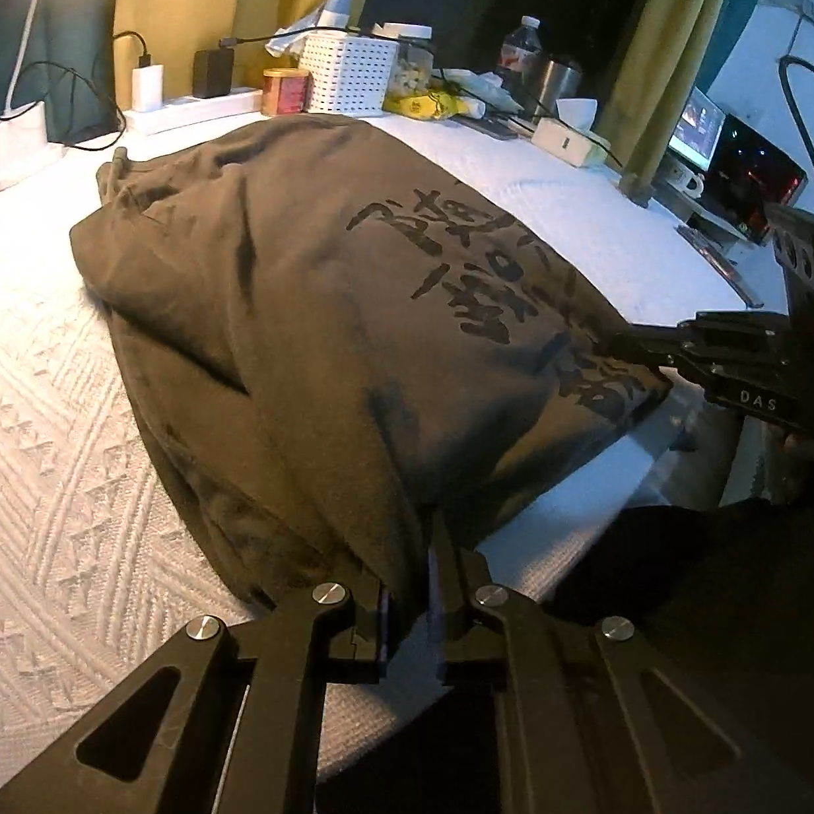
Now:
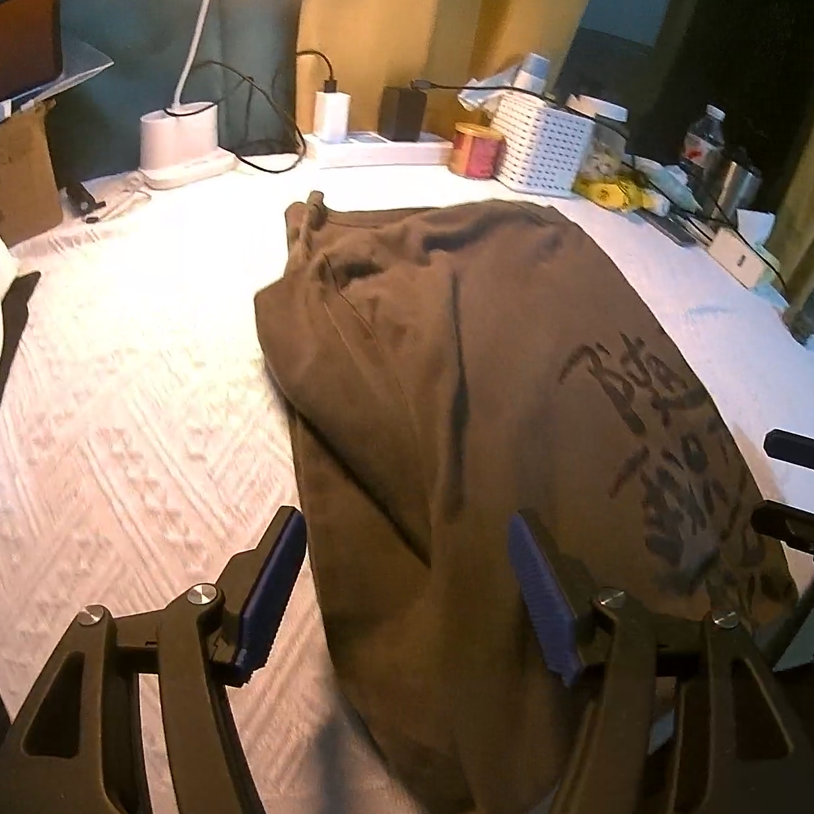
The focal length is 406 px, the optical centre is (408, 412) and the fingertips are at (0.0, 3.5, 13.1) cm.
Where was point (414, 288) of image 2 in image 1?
[206, 193]
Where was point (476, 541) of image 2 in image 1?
[273, 342]
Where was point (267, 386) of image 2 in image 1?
[94, 301]
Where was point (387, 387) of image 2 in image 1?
[181, 261]
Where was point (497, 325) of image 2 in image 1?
[282, 201]
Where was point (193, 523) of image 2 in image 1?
[42, 427]
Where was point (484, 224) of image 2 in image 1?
[272, 136]
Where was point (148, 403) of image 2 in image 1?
out of view
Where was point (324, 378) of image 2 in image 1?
[127, 271]
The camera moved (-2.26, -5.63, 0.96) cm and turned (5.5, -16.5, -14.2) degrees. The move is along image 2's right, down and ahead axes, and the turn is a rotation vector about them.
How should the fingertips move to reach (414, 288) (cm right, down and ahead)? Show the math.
Match in image 1: (206, 193)
Lens distortion: too large to triangulate
Estimated depth ≈ 21.6 cm
Right of the camera ≈ 0.3 cm
Down from the camera ≈ -6.8 cm
Offset = (right, down, depth) - fingertips = (0.3, -6.8, 21.6) - (0.0, 3.5, 13.1) = (0.3, -10.3, 8.5) cm
Would closing now pinch that exact spot? no
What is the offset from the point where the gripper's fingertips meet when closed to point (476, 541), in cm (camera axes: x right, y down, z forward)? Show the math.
Match in image 1: (273, 342)
Lens distortion: small
With the camera's turn undone = (273, 342) rotated by (-5.5, 16.5, 14.2) degrees = (410, 369)
Disparity in y = 369 - 541 = -172 px
Pixels from centre = 369 - 412 = -43 px
Depth = (focal length · move down - pixels from centre · move ahead) / disparity = (406 · (-5.63) - (-43) · 0.96) / (-172) = (-2285.78 - (-41.28)) / (-172) = -2244.5 / (-172) = 13.0 cm
Right of the camera ≈ 2.3 cm
Down from the camera ≈ 4.3 cm
Offset = (right, down, depth) - fingertips = (2.3, 4.3, 13.0) - (0.0, 3.5, 13.1) = (2.3, 0.8, -0.1) cm
Would closing now pinch that exact spot? maybe
